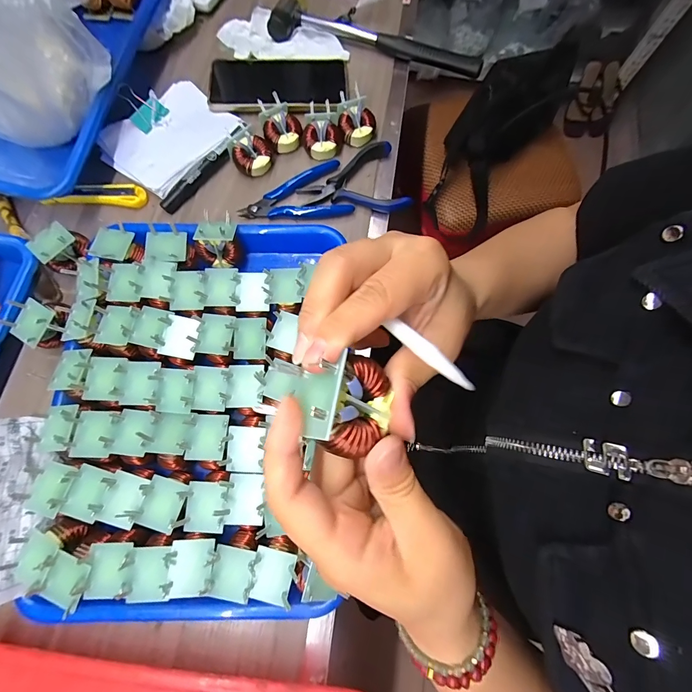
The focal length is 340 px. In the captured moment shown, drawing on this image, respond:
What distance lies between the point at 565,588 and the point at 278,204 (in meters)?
0.38

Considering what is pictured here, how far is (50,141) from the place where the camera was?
34.3 cm

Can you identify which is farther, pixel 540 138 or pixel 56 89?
pixel 540 138

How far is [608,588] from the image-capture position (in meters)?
0.14

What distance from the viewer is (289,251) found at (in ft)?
1.17

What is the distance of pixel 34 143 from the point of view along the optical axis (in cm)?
34.3

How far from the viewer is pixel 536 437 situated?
0.19m

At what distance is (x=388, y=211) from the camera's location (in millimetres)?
372

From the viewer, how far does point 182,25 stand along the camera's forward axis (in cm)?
41.3

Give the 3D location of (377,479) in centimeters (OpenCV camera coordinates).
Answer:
(1.3, 5.5, 14.2)

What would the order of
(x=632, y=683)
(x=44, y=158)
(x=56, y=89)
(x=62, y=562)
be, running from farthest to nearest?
(x=44, y=158) > (x=56, y=89) > (x=62, y=562) > (x=632, y=683)

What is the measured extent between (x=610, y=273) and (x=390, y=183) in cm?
26.3

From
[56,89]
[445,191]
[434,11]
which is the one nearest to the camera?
[56,89]

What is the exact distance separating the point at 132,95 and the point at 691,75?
1657mm

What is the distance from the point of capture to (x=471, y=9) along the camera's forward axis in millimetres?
1144

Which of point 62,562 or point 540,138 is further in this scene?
point 540,138

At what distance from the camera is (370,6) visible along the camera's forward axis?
443mm

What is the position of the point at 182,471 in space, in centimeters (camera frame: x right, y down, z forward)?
(-13.5, 10.4, 28.3)

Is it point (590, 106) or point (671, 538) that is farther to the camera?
point (590, 106)

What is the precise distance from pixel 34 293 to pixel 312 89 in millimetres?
395

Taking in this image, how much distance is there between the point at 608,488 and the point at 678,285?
0.10 m

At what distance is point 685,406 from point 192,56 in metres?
0.61

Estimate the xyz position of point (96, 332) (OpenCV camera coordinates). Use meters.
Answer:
(-0.210, -0.012, 0.290)
